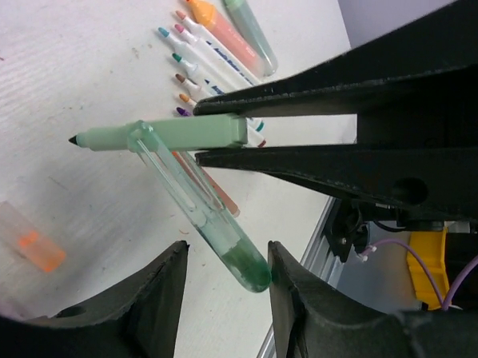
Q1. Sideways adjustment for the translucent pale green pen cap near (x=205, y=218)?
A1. left 0.3 inches

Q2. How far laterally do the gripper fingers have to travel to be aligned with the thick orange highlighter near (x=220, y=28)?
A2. left 0.6 inches

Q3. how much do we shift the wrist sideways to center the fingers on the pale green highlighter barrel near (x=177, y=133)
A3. left 0.8 inches

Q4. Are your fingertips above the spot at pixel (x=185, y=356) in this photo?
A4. yes

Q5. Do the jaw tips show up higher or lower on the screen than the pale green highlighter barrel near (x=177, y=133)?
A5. lower

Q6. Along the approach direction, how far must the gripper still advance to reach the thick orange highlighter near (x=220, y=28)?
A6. 7.8 inches

